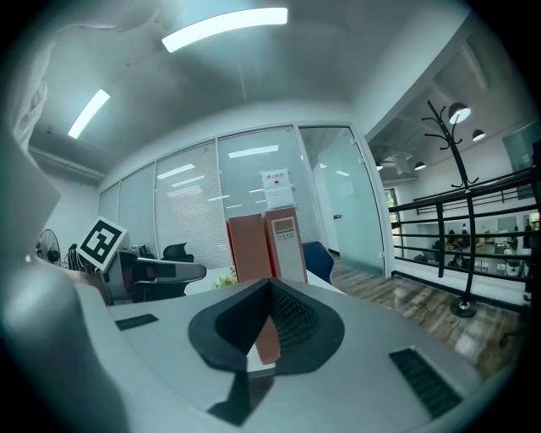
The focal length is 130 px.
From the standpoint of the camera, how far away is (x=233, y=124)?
1.603 metres

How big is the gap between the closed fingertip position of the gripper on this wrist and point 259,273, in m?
0.112

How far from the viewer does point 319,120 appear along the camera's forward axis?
5.180ft

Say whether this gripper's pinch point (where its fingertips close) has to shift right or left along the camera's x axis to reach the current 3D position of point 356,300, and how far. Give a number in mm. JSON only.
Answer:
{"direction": "right", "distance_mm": 61}

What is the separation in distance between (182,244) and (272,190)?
1.226 m

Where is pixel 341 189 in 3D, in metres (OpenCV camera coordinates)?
(1.283, -0.462, 2.041)

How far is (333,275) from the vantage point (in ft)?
6.507

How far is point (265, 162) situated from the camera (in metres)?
1.545

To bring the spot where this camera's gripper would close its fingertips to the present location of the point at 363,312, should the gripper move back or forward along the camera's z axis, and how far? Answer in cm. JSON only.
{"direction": "back", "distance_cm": 5.8}

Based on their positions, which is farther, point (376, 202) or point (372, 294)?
point (376, 202)

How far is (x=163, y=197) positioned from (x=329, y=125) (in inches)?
105.55

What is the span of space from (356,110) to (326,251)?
7.406ft

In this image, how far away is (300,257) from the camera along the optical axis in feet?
0.750

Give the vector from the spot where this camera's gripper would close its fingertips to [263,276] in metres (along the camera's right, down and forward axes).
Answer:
(-0.003, 0.054, 0.101)

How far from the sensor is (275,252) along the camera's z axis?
0.728 feet

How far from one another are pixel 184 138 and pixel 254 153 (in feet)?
3.962

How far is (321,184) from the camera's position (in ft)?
8.467

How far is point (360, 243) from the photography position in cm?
181.4

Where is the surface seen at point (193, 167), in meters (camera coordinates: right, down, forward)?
(-1.049, -0.657, 1.559)

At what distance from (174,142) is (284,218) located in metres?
2.378

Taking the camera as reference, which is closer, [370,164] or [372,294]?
[372,294]

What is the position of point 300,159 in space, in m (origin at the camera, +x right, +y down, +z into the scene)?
(0.408, -0.721, 1.544)

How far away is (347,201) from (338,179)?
16.78 inches

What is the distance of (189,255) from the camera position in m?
1.216
